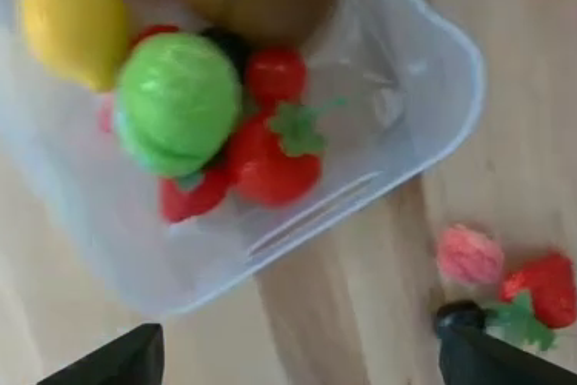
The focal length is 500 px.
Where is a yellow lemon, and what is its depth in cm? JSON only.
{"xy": [73, 20], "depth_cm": 18.9}
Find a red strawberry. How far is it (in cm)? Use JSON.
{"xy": [542, 287], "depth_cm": 20.5}
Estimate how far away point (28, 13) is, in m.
0.191
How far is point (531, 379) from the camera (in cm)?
7.9
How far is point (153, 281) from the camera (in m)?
0.255
